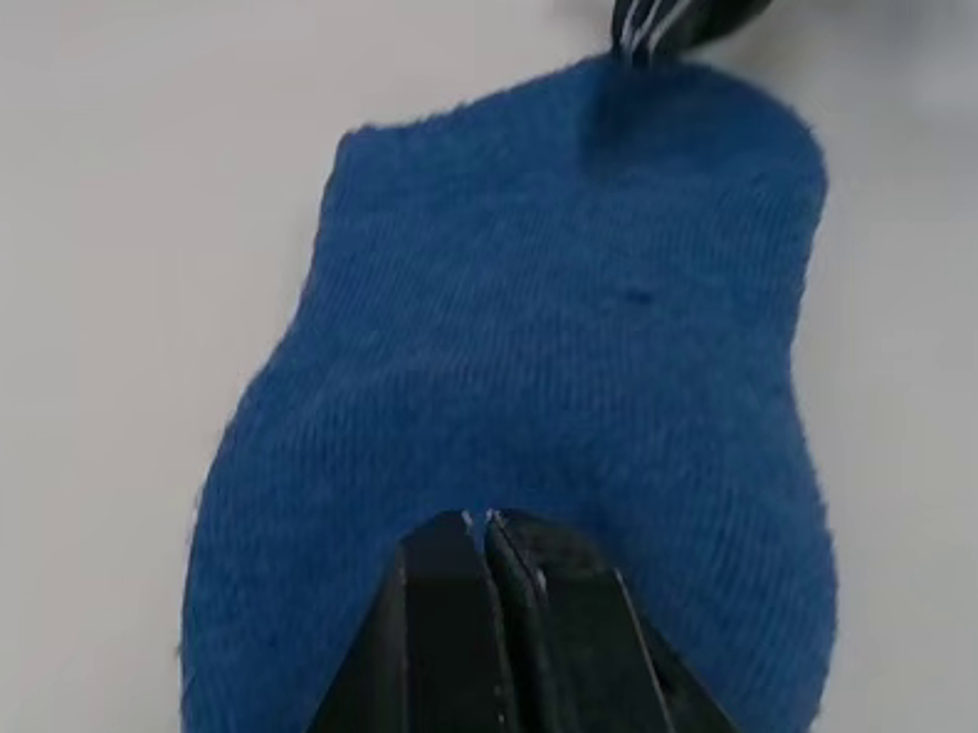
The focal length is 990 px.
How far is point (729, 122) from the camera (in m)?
0.166
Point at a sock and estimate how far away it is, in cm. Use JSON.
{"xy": [547, 319], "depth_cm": 12.8}
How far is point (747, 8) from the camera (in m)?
0.169
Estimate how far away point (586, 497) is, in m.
0.106
